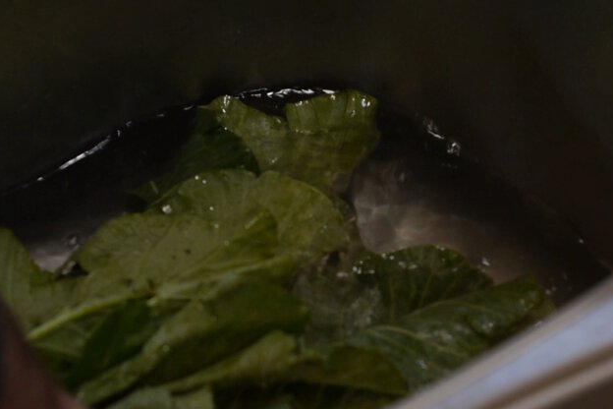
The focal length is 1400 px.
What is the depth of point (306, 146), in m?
0.915
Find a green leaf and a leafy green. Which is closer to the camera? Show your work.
Green leaf: at (166, 262), depth ≈ 78.7 cm
Leafy green: at (201, 338), depth ≈ 71.4 cm
Depths: 71.4 < 78.7
Closer to the camera: leafy green
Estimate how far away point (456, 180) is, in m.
0.956
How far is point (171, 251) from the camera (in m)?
0.793
